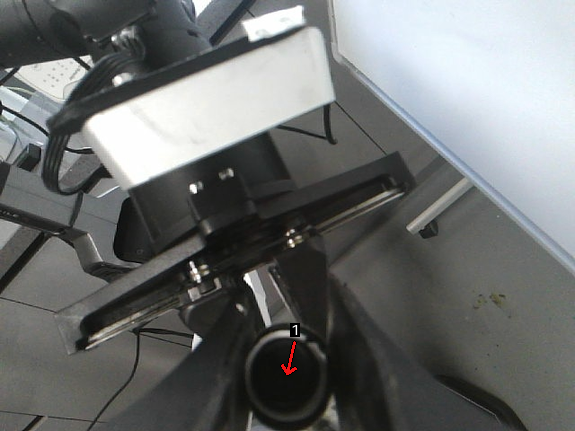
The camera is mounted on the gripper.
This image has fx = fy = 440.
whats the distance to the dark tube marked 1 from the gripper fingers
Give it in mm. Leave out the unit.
23

